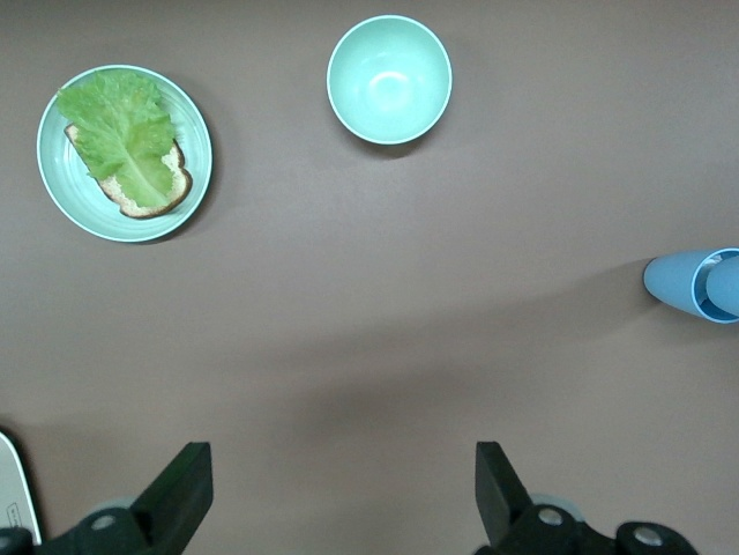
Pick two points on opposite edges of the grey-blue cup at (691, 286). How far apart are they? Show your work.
Physical size ≈ 7.1 cm
Opposite edges: (691, 251), (691, 313)
Size in the image = 313 - 251 = 62 px
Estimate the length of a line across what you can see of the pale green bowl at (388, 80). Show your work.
Physical size ≈ 13.6 cm
Opposite edges: (327, 79), (452, 79)
Size in the image = 452 - 327 = 125 px
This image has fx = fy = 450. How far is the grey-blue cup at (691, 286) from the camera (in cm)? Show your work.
Distance from the camera = focal length * physical size / size in the image = 450 * 7.1 / 62 = 51.5 cm
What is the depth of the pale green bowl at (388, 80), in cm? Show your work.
Distance from the camera = focal length * physical size / size in the image = 450 * 13.6 / 125 = 49.0 cm
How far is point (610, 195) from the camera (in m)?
0.546
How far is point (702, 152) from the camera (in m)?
0.542
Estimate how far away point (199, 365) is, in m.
0.564
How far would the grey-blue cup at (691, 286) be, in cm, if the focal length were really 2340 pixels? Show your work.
Distance from the camera = focal length * physical size / size in the image = 2340 * 7.1 / 62 = 268.0 cm
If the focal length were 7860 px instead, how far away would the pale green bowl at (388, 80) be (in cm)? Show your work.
Distance from the camera = focal length * physical size / size in the image = 7860 * 13.6 / 125 = 855.2 cm
